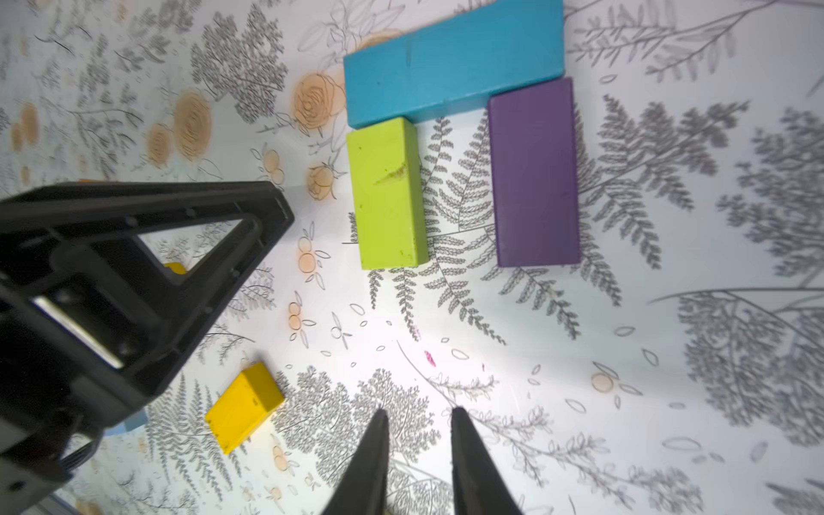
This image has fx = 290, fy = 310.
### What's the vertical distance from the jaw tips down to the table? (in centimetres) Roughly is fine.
4

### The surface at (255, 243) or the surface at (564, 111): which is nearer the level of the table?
surface at (564, 111)

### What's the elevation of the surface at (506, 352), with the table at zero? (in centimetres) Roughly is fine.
0

